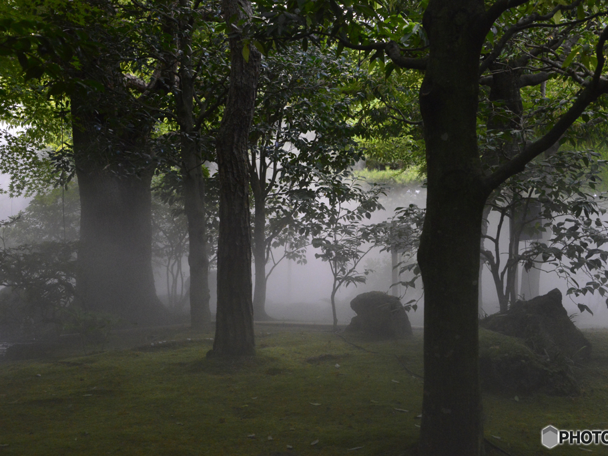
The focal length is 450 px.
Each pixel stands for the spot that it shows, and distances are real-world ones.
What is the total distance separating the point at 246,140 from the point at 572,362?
419cm

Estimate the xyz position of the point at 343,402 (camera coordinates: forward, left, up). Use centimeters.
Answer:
(378, -33, -147)

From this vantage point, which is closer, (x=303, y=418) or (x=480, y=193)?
(x=480, y=193)

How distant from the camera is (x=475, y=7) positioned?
8.52 ft

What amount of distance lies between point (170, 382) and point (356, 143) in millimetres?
4855

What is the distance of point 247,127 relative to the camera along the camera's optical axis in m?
5.04

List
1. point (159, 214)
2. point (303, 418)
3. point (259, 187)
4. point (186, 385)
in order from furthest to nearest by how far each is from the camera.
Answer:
point (159, 214) → point (259, 187) → point (186, 385) → point (303, 418)

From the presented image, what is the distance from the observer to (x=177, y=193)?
29.6 feet

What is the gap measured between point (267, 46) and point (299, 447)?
2.91m

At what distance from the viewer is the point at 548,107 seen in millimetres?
4515

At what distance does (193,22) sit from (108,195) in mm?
4163

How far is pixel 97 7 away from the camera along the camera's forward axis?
650 centimetres

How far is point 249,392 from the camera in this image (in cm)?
407

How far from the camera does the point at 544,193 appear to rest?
4628 millimetres

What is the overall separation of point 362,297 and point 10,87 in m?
6.73

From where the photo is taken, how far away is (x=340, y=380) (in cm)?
441

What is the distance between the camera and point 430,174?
2.68 m

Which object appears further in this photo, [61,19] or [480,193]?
[61,19]

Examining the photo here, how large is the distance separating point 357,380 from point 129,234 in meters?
6.70

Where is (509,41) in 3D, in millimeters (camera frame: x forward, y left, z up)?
(4650, -2154, 1951)

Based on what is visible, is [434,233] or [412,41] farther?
[412,41]

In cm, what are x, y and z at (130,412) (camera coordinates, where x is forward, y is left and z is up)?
(362, 138, -146)

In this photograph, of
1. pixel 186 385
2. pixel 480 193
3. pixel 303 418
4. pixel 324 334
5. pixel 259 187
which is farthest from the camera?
pixel 259 187
